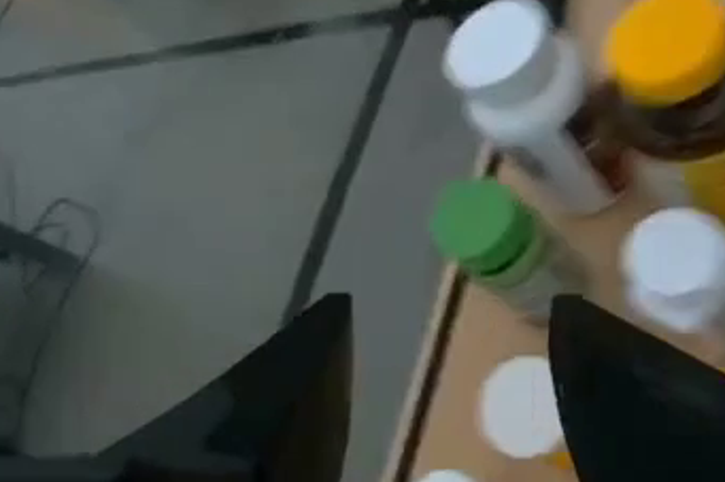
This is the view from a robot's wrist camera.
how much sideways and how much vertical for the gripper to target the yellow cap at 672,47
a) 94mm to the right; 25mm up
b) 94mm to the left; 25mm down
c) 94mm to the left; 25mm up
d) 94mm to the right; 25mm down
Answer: a
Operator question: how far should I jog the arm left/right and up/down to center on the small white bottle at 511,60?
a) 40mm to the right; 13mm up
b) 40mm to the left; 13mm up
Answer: a
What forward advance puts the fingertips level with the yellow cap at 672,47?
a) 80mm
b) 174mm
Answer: b
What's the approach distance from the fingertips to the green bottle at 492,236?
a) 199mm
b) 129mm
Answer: a
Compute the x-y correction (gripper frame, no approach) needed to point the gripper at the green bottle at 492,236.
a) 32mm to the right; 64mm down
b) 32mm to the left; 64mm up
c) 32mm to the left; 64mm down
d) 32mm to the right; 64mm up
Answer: a
